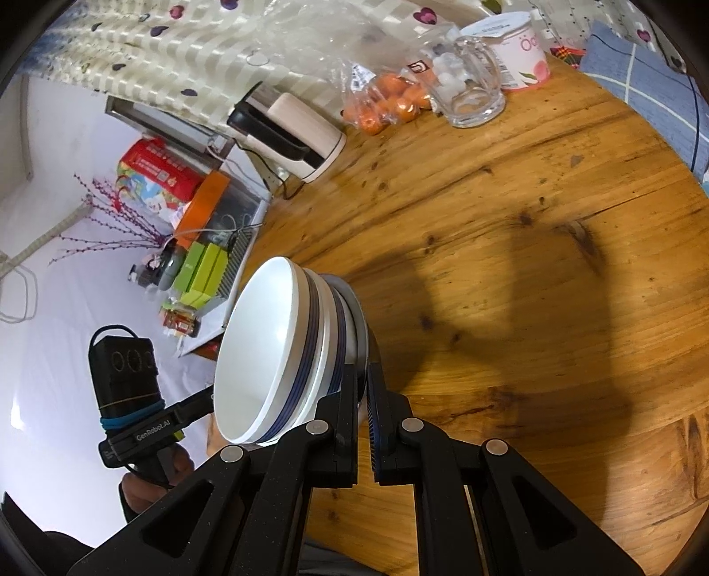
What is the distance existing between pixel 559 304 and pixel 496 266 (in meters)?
0.057

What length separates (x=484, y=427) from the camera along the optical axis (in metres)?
0.141

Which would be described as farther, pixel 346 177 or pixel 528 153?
pixel 346 177

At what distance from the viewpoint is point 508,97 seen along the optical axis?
0.218 meters

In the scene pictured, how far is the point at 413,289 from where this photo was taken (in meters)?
0.231

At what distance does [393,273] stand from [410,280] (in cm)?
2.4

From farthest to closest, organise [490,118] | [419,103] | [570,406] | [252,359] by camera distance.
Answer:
[419,103] → [490,118] → [252,359] → [570,406]

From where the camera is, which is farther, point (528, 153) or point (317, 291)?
point (528, 153)

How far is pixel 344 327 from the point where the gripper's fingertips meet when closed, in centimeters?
2.4

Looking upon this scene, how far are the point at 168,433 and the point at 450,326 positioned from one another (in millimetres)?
220

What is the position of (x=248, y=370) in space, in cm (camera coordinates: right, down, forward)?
(-7.4, 4.9, 17.7)

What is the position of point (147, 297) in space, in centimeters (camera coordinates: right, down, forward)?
(-99.7, -1.4, 104.2)

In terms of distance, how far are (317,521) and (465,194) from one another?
1.113ft

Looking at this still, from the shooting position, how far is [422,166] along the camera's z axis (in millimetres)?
288

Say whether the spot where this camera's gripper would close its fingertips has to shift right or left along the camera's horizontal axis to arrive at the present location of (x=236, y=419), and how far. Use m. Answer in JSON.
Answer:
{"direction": "left", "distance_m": 0.072}

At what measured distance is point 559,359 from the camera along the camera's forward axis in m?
0.123

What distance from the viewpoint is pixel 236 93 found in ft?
1.601

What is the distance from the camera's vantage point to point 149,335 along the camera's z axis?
101.7 cm

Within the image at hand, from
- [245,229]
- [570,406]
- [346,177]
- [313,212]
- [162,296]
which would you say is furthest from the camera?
[162,296]

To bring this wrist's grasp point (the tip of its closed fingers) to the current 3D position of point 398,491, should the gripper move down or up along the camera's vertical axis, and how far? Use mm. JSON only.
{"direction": "down", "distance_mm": 101}

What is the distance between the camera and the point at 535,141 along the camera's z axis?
0.179m

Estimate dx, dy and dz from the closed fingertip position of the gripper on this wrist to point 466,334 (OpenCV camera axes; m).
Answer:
(0.077, -0.013, 0.048)

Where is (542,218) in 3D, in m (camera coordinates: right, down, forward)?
(0.139, -0.061, 0.159)

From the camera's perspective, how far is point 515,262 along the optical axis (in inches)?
6.58

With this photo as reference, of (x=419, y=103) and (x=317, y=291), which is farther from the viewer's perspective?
(x=419, y=103)

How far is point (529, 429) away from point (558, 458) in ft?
0.090

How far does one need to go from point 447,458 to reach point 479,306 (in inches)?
5.49
